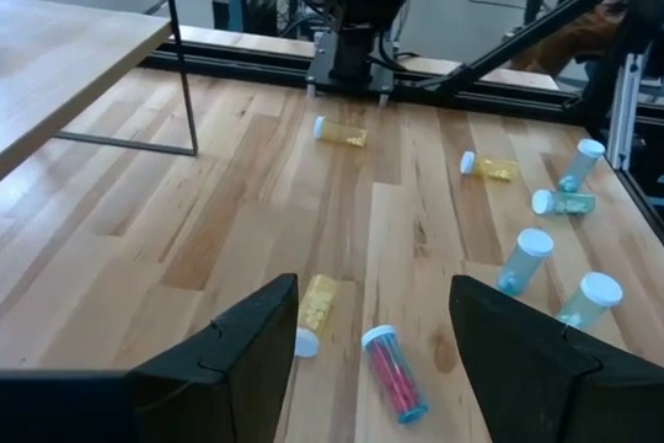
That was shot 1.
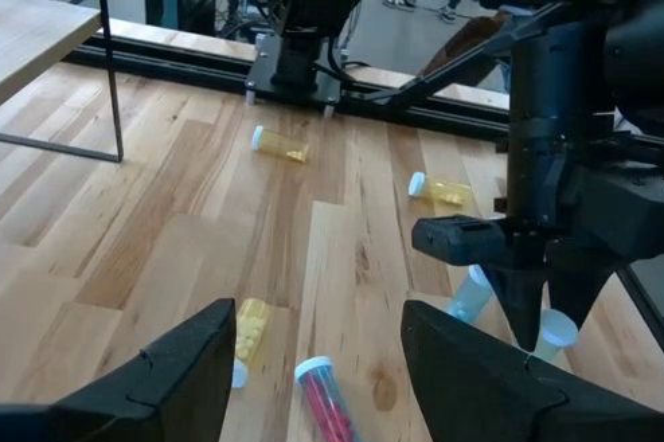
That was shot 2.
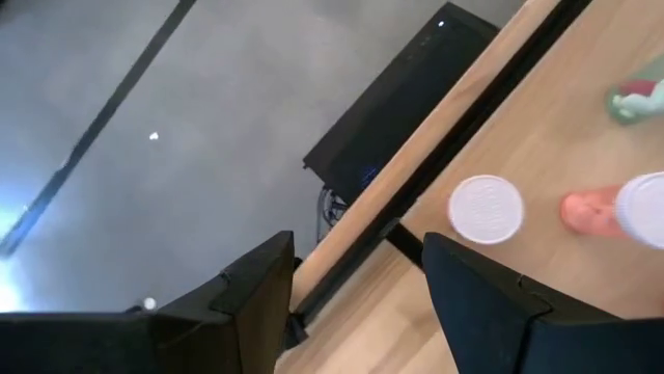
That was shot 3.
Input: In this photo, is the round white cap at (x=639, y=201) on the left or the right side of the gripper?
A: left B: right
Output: B
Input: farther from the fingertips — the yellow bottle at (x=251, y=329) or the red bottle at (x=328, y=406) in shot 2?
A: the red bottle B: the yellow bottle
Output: B
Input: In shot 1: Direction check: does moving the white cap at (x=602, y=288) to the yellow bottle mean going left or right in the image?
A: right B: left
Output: B
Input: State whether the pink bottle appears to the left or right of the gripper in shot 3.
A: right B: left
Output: A
